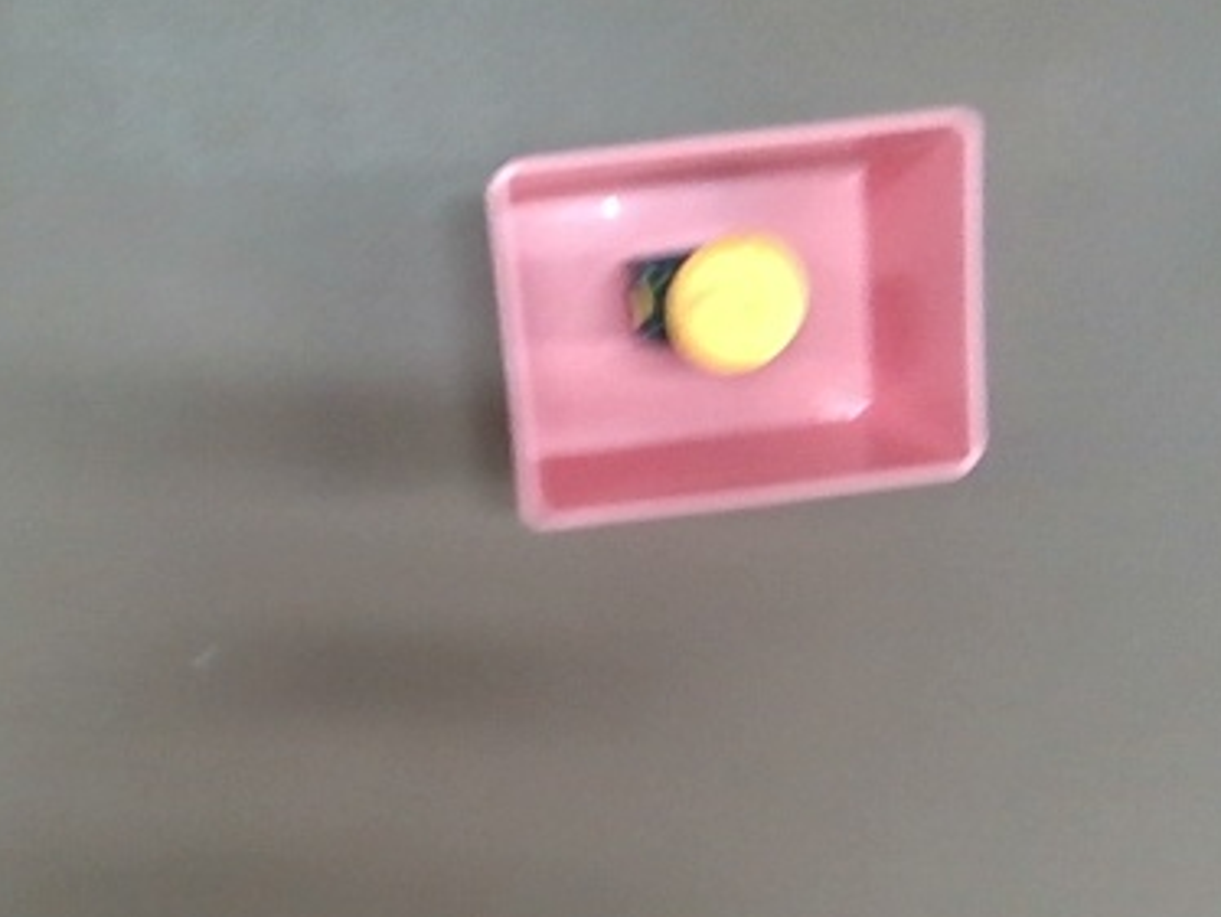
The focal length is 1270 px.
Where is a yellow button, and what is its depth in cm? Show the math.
Location: (739, 295)
Edge pixels: (667, 305), (804, 305)
Apparent size = 804 − 667 = 137 px
Physical size ≈ 4.0 cm
Distance = focal length × physical size ÷ apparent size = 1270 × 4.0 ÷ 137 = 37.1 cm
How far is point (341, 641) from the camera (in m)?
0.47
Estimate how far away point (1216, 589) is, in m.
0.48
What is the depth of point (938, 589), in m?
0.48
